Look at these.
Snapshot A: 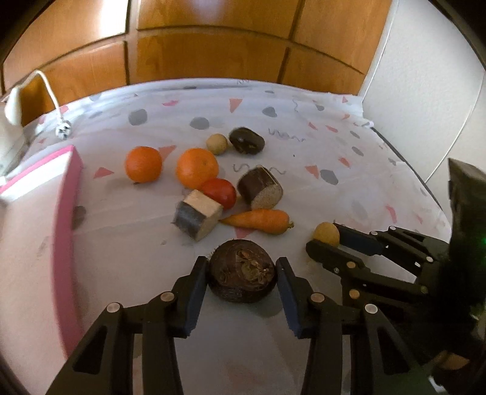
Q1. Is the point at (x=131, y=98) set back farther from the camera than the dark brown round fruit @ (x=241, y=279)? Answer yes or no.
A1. yes

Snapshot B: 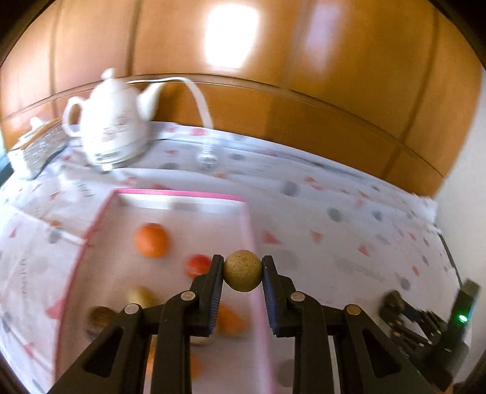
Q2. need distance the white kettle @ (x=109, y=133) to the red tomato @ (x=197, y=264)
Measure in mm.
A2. approx. 276 mm

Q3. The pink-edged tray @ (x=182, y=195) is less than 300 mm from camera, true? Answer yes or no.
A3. yes

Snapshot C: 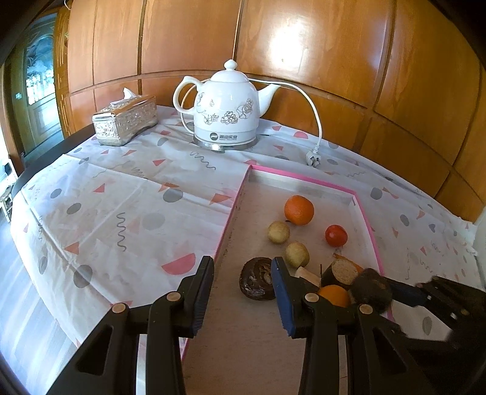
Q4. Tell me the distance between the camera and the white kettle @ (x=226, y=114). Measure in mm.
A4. approx. 326 mm

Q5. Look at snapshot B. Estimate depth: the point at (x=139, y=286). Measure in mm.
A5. approx. 161 mm

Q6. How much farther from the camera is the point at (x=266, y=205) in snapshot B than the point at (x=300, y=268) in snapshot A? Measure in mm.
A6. 144 mm

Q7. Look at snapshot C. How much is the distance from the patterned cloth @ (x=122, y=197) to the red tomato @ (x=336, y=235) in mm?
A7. approx. 310 mm

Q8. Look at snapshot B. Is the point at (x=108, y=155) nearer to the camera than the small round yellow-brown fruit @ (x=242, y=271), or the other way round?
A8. the small round yellow-brown fruit @ (x=242, y=271)

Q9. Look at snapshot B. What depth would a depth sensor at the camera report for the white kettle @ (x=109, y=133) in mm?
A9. approx. 246 mm

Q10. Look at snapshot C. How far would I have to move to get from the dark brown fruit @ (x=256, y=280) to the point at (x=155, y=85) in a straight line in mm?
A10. approx. 689 mm

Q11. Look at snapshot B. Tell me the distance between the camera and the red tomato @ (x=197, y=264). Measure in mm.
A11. approx. 170 mm

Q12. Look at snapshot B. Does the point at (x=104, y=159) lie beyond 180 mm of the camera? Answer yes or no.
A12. yes

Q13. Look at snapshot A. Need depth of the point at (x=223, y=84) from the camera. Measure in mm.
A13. approx. 362 mm

